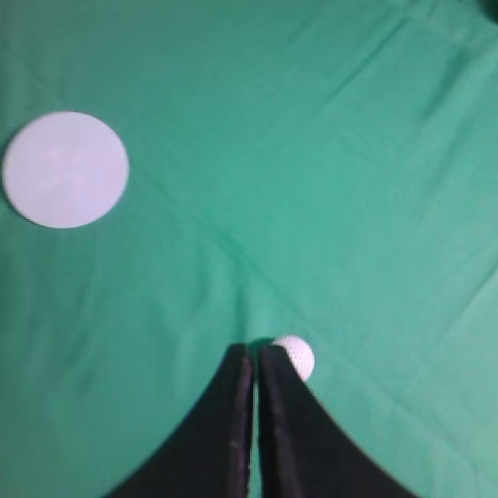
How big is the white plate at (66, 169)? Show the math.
Physical size ≈ 12.5 cm
Edges: (21, 214), (109, 126)
Size in pixels = √((109 − 21)² + (214 − 126)²) = 124 px
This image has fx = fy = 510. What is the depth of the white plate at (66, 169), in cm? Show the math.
Depth = focal length × physical size ÷ size in pixels = 510 × 12.5 ÷ 124 = 51.4 cm
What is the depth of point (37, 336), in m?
0.47
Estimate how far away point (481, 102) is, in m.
0.52
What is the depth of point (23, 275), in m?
0.50
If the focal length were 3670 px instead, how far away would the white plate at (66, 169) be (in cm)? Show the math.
Depth = focal length × physical size ÷ size in pixels = 3670 × 12.5 ÷ 124 = 370.0 cm
